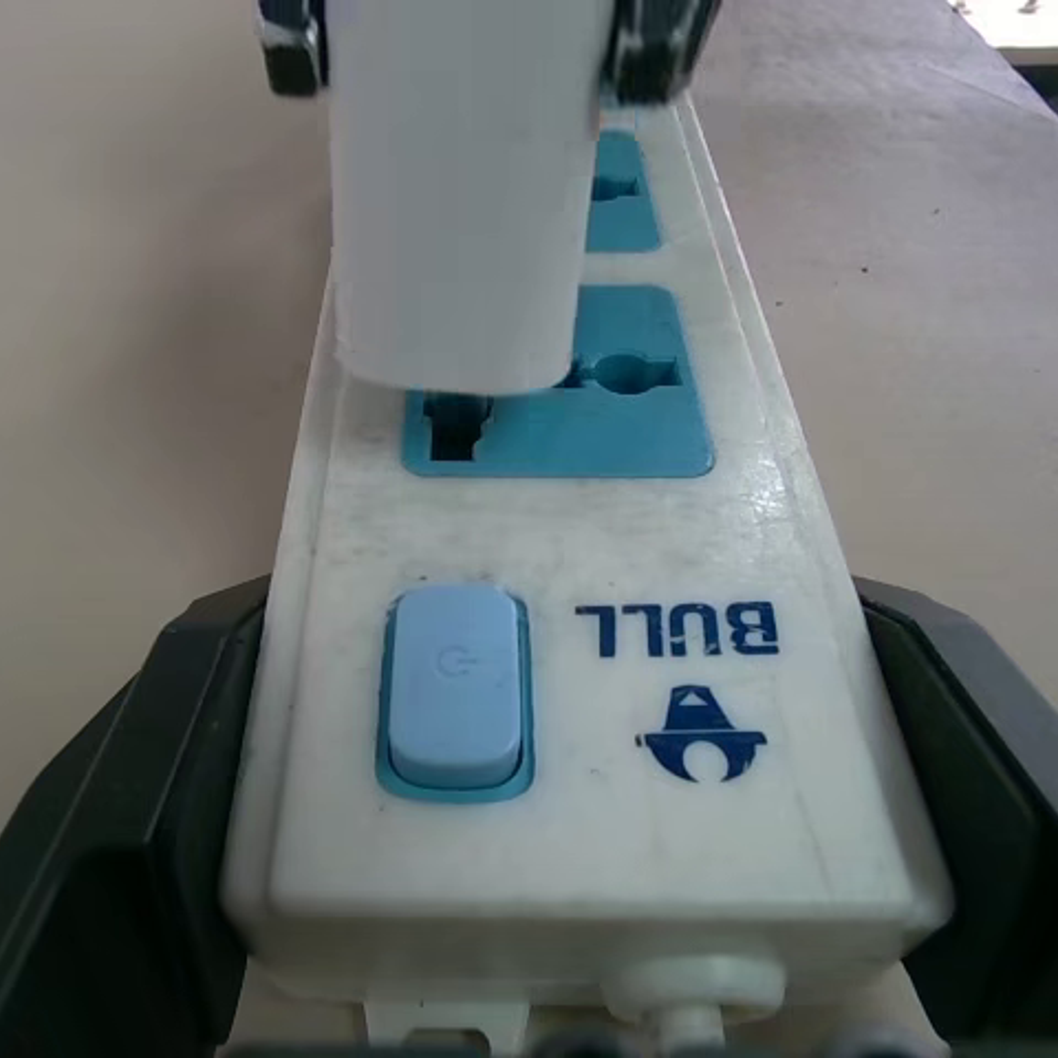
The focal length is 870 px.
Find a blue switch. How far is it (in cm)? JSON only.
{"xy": [455, 710], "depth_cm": 7.3}
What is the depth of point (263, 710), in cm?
7.6
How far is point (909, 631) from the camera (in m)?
0.079
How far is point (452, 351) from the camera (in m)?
0.085
